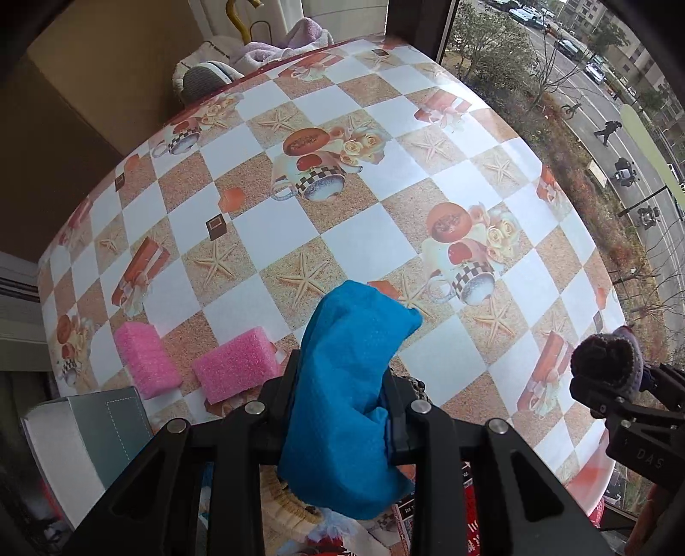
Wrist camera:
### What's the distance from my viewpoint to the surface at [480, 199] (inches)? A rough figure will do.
The depth is 9 inches.

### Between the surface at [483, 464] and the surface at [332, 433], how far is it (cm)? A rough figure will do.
They're about 5 centimeters apart.

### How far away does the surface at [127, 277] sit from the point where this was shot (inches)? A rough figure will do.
Roughly 9 inches from the viewpoint.

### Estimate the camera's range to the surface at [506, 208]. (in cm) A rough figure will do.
Somewhere near 24 centimeters.

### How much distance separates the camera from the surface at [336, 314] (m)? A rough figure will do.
Looks like 0.09 meters.

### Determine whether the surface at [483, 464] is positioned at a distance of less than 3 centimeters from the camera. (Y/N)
N

